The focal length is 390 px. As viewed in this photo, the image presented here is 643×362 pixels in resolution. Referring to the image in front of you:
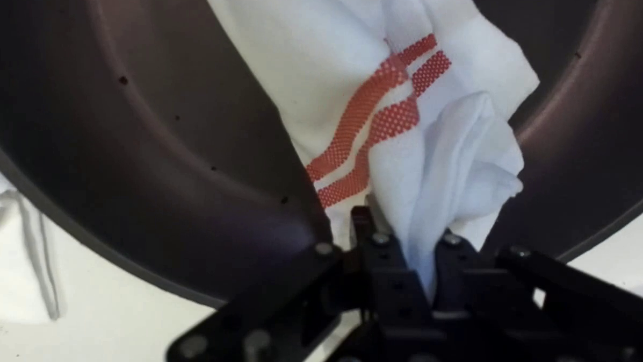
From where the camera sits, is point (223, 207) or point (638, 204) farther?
point (223, 207)

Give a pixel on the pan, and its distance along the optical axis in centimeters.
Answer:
[189,144], 21.9 centimeters

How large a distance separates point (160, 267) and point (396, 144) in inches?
5.32

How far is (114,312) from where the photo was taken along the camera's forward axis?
0.937 feet

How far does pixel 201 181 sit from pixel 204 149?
0.065ft

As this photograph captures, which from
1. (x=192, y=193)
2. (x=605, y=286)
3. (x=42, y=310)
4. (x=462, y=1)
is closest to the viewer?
(x=605, y=286)

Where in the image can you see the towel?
[359, 92]

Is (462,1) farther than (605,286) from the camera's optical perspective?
Yes

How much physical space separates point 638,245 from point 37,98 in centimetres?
37.9

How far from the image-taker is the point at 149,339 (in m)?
0.304

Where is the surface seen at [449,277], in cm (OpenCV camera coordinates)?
(3.7, 2.7, 11.3)

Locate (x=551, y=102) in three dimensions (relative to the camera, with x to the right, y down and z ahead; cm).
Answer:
(11.7, -4.0, 20.1)

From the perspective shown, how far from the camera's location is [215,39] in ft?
0.627

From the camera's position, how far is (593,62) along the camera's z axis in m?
0.186

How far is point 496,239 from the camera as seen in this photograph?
21.6 centimetres

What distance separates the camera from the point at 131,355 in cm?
31.3

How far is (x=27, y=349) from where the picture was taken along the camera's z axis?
302mm

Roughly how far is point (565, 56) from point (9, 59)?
248 mm

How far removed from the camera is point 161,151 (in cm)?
21.6
